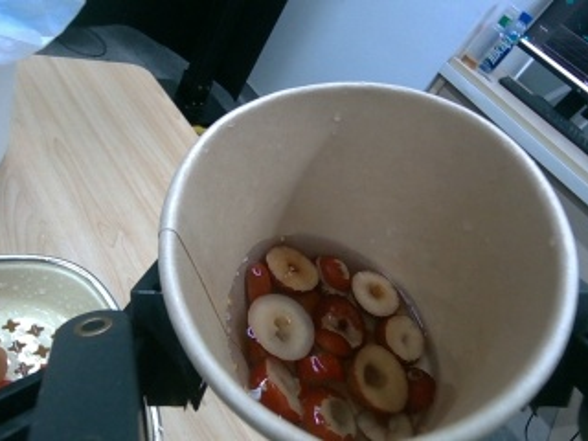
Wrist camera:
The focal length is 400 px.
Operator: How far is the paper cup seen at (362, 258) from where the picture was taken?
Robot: ~138 mm.
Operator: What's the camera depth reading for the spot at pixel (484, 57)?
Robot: ~1339 mm.
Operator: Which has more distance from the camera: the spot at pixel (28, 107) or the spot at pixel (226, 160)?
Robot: The spot at pixel (28, 107).
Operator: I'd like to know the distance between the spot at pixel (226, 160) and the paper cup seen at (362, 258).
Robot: ~67 mm.
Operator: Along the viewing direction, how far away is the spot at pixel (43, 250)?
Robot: ~355 mm.
